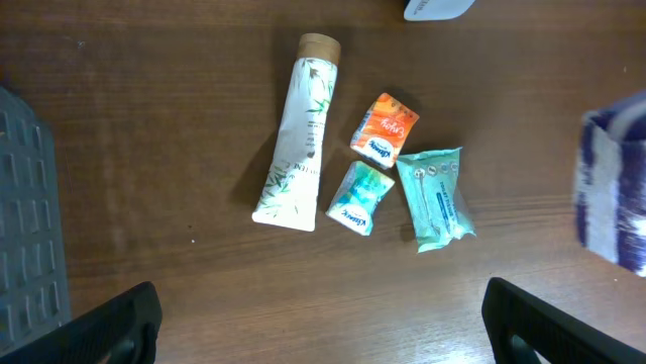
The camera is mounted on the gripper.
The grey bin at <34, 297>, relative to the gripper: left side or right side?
left

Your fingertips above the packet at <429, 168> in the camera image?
no

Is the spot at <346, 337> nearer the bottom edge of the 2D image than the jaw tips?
yes

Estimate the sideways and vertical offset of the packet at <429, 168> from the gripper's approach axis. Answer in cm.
right 12.5 centimeters, then down 8.3 centimeters

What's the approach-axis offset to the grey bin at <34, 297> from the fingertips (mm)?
124 millimeters

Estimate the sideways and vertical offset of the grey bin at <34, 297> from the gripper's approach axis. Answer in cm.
left 23.4 centimeters, then down 12.7 centimeters

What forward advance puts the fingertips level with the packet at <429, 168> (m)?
0.285 meters

